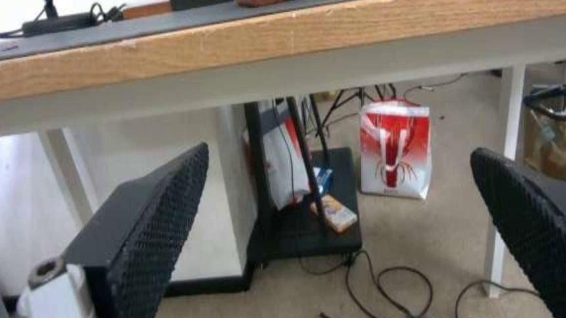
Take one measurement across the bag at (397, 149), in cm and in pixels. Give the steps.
Physical size ≈ 28.6 cm
Opposite edges: (361, 149), (429, 149)
Apparent size = 429 − 361 = 68 px
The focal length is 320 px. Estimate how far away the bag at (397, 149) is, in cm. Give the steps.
Depth = focal length × physical size ÷ apparent size = 320 × 28.6 ÷ 68 = 134.6 cm
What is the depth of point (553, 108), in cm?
140.9
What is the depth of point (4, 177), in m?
1.058
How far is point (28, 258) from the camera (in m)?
1.167
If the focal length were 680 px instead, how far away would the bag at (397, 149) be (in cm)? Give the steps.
Depth = focal length × physical size ÷ apparent size = 680 × 28.6 ÷ 68 = 286.0 cm
